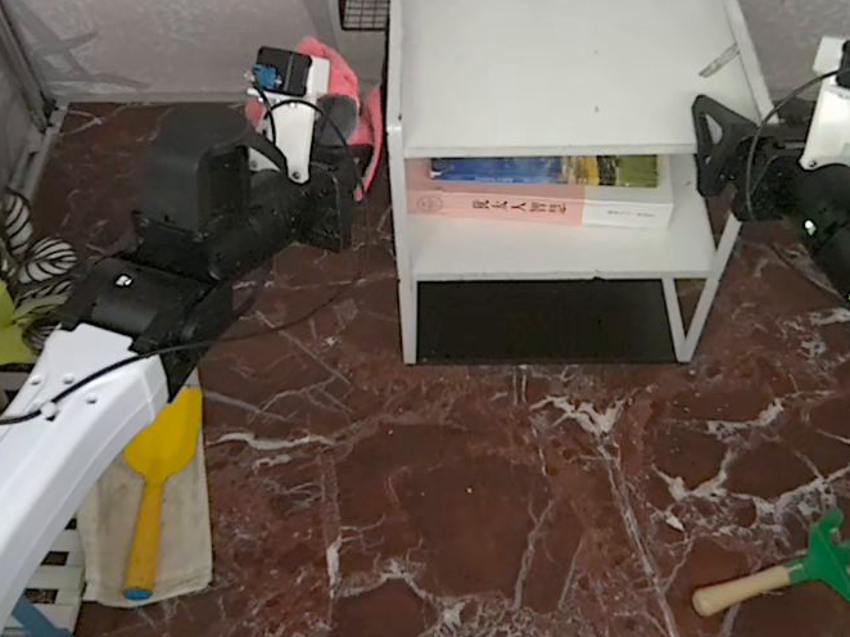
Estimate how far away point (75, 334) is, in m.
0.532
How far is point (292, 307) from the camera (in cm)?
104.0
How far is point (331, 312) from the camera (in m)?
1.033
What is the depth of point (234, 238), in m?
0.627
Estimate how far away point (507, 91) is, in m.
0.737
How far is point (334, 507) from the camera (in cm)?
89.5
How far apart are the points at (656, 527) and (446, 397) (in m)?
0.237
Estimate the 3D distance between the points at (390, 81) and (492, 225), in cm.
20.8
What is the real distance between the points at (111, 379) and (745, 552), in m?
0.623
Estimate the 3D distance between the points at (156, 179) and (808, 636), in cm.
68.5
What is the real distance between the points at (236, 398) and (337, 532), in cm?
17.8
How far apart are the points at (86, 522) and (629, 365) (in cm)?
54.5
